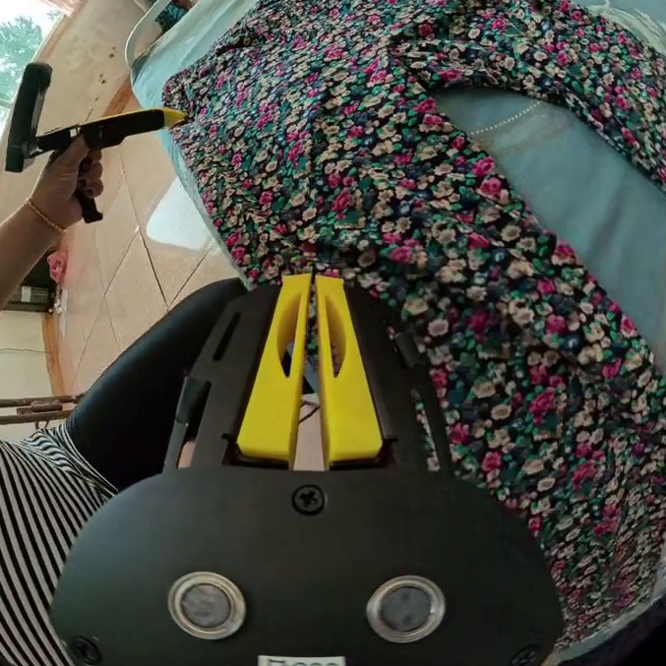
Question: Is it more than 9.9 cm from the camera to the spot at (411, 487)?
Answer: No.

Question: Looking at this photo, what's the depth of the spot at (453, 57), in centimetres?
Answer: 11.8 cm.

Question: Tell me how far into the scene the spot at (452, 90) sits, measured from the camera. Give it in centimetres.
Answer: 12.9 cm.

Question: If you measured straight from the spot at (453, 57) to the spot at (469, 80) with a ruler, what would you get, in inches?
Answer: 1.0 in.

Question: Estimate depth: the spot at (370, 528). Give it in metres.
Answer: 0.047 m.

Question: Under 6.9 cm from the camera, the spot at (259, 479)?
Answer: Yes.

